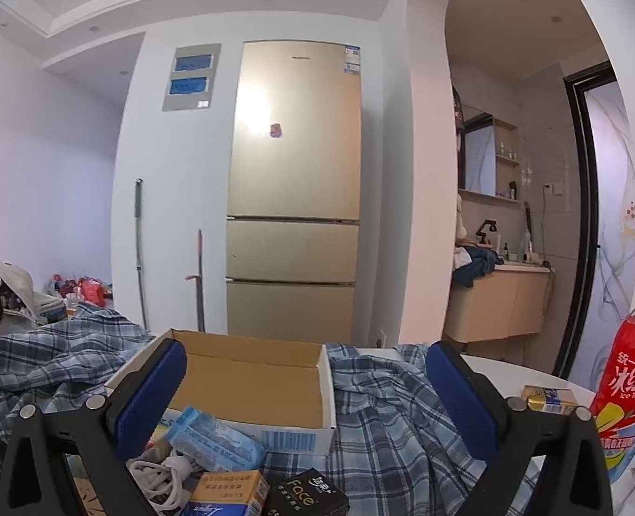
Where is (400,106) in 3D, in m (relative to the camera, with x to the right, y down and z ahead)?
(0.440, -0.782, 1.291)

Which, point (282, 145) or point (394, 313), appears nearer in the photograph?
point (282, 145)

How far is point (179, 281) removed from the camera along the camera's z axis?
156.8 cm

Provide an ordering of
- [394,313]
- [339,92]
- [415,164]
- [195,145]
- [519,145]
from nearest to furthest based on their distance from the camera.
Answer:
1. [339,92]
2. [415,164]
3. [394,313]
4. [195,145]
5. [519,145]

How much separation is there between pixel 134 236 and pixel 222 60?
1257 mm

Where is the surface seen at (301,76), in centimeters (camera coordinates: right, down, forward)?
(-5.6, -75.5, 101.6)

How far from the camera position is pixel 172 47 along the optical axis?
53.73 inches

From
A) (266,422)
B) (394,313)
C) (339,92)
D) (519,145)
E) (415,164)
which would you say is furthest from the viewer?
(519,145)

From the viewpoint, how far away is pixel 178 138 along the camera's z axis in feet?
4.807

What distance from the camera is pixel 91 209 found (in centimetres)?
248.7

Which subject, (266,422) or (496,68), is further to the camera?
(496,68)

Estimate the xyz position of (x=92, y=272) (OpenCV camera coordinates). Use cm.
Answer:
(-262.4, 16.5, 257.7)

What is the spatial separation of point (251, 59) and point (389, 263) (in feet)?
3.934

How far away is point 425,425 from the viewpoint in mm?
251

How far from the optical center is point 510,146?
1.625m

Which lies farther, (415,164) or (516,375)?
(415,164)

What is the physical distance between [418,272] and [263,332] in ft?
2.391

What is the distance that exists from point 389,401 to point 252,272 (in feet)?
2.828

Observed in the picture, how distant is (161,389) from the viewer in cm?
7.9

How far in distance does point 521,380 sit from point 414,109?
120.0cm

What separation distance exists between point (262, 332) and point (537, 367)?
183.9cm

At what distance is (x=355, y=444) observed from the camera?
9.62 inches

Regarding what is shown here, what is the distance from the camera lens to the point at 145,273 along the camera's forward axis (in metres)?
1.541
